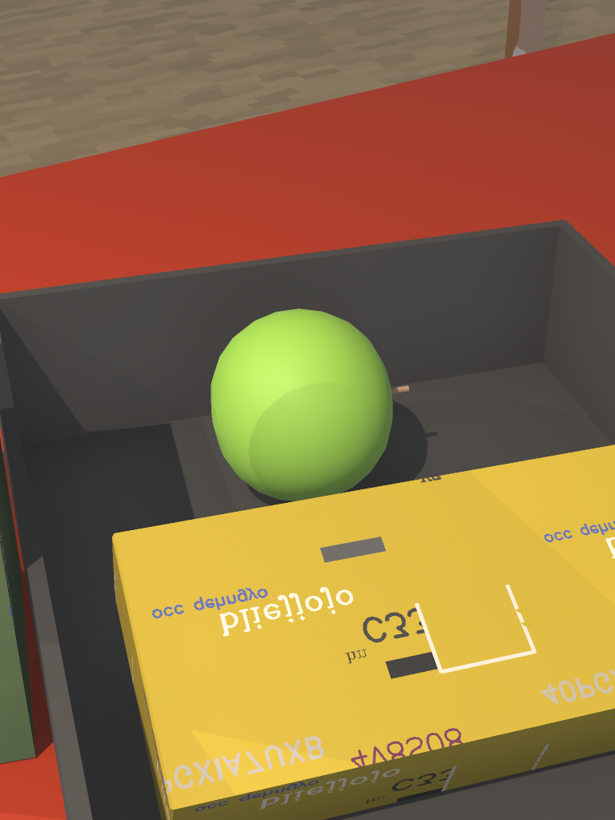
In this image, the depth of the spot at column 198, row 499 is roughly 53.3 centimeters.
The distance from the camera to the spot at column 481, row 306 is 59.5 centimeters.
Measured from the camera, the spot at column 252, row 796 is 36.7 centimeters away.
